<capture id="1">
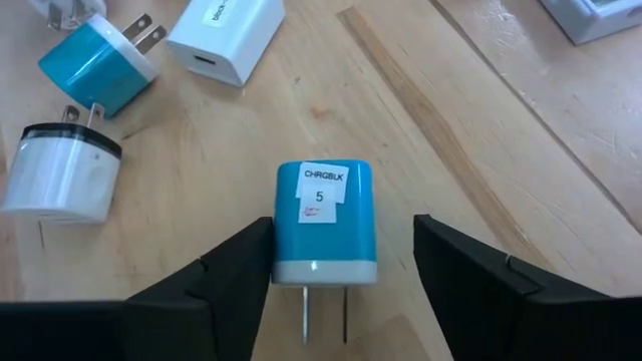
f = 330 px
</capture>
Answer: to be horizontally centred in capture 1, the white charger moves right.
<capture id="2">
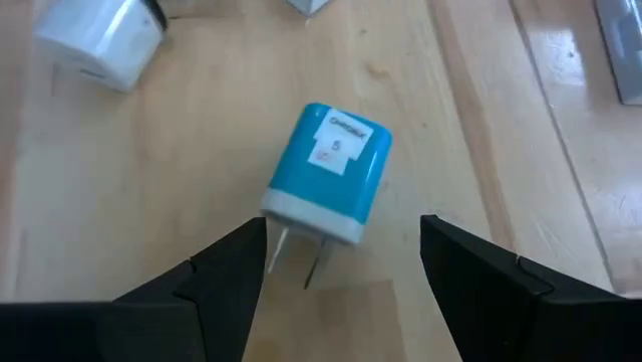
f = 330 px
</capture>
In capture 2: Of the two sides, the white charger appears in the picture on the left.
